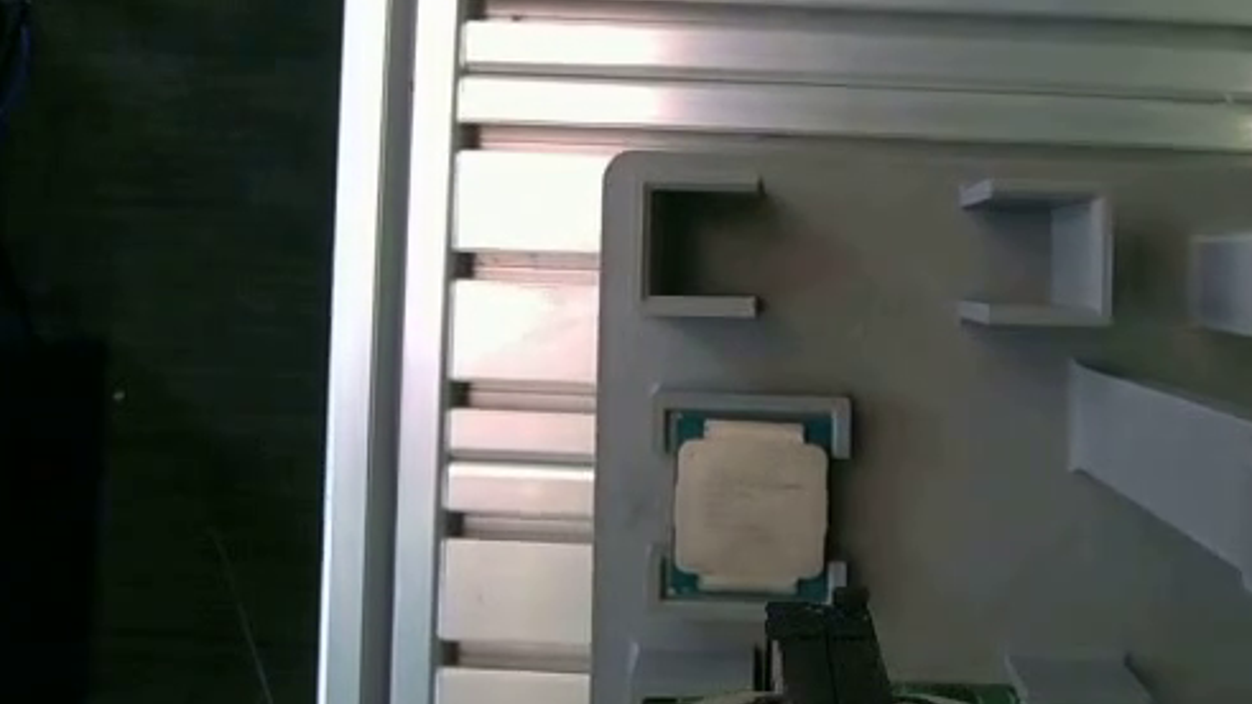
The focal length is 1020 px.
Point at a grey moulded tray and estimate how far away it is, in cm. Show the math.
Location: (1067, 348)
Endpoints: (1012, 691), (1035, 153)
Span in pixels = √((1035 − 1012)² + (691 − 153)²) = 538 px
Physical span ≈ 16.0 cm
Depth = focal length × physical span / span in pixels = 1020 × 16.0 / 538 = 30.3 cm
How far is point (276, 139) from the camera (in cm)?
118.2
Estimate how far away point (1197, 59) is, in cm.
31.2
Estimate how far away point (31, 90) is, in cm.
118.2
